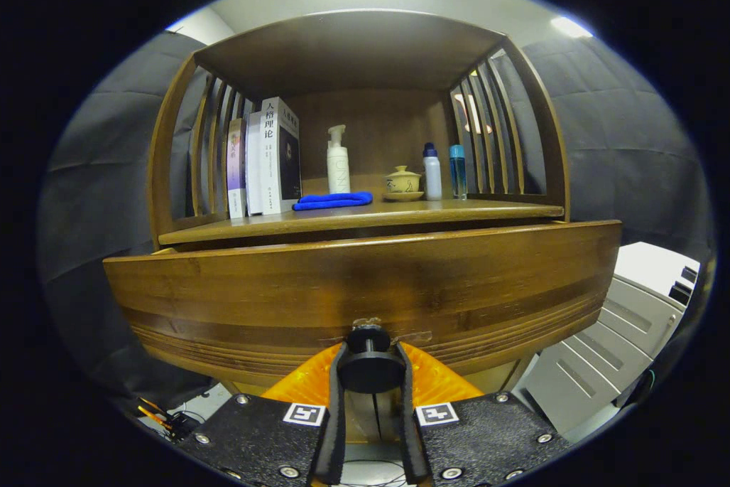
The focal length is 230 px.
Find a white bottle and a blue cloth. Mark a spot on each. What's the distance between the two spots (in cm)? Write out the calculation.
White bottle: at (338, 158), depth ≈ 42.7 cm
Blue cloth: at (338, 199), depth ≈ 40.9 cm
Difference in the image plane ≈ 10.3 cm
Depth difference = 42.7 - 40.9 = 1.8 cm
Total distance = √(difference in the image plane² + depth difference²) = √(10.3² + 1.8²) = 10.5 cm
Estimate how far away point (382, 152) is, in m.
0.528
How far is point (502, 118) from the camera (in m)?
0.318
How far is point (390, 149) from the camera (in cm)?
52.6
